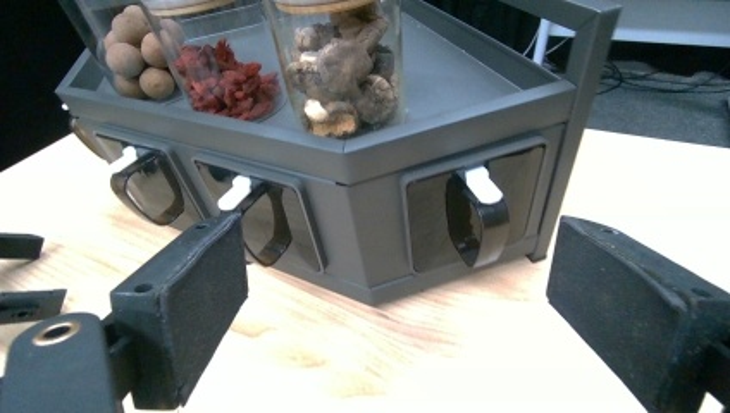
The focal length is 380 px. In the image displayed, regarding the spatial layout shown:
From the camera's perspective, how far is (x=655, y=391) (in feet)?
0.216

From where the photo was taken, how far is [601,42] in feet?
0.576

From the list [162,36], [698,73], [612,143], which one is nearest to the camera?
[162,36]

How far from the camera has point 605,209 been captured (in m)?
0.313

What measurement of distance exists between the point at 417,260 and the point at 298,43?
140 millimetres

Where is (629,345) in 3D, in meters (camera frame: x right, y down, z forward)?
(0.051, 0.027, 0.071)

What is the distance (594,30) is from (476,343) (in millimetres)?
188

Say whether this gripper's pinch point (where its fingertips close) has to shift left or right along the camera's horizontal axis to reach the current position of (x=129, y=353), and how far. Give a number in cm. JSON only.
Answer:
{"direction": "left", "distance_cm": 4.8}

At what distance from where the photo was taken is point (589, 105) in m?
0.198

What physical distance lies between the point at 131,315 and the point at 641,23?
1992 mm

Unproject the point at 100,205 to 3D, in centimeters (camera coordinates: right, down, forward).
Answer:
(-28.6, -0.1, 40.3)

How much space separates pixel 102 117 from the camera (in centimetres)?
26.6

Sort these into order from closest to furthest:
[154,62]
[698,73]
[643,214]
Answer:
[154,62] → [643,214] → [698,73]

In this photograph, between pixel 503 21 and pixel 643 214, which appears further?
pixel 503 21

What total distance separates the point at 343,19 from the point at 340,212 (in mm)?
94

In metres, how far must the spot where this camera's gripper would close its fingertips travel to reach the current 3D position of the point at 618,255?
0.057

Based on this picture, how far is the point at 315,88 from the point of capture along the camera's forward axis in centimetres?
18.5

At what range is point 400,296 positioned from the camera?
0.264 meters

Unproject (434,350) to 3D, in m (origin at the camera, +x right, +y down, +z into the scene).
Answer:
(0.046, 0.094, 0.243)

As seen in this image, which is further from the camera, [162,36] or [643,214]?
[643,214]

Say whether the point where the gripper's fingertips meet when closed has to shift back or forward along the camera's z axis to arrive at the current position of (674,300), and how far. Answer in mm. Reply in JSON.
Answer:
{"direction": "back", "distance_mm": 51}

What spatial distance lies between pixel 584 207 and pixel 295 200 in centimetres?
25.2

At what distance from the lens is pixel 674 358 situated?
0.062 metres

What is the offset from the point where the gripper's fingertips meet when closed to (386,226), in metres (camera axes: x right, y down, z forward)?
(0.004, 0.005, 0.101)

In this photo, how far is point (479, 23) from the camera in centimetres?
177.0

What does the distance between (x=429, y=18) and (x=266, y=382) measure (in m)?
0.313

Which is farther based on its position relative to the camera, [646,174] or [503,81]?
[646,174]
